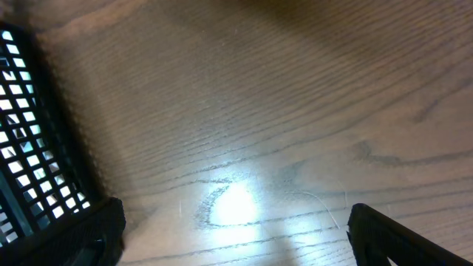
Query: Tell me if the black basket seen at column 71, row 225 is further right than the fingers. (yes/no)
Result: no
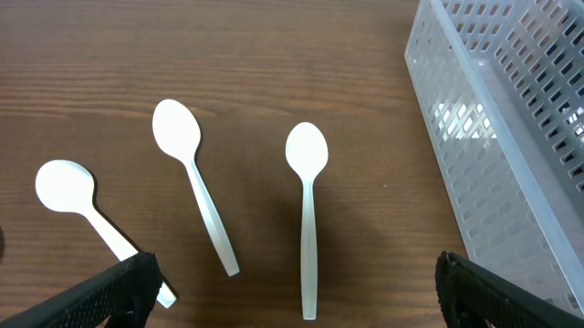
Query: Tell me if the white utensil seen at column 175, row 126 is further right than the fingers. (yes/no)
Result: no
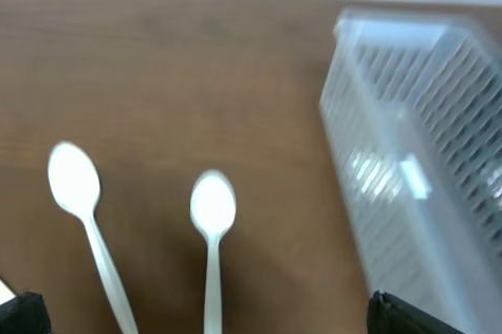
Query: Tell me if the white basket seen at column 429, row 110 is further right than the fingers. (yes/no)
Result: yes
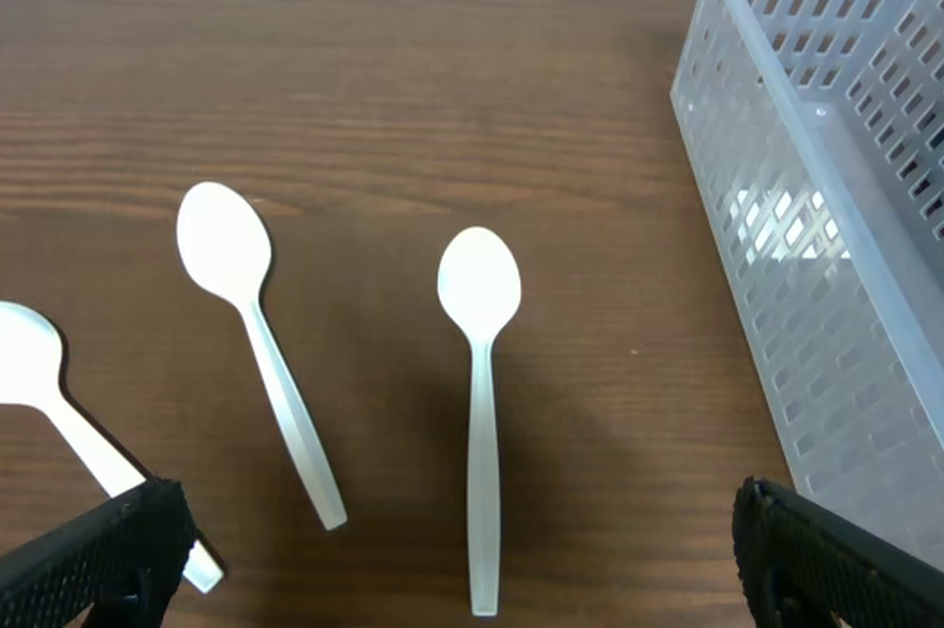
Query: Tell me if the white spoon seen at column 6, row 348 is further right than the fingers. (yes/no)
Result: no
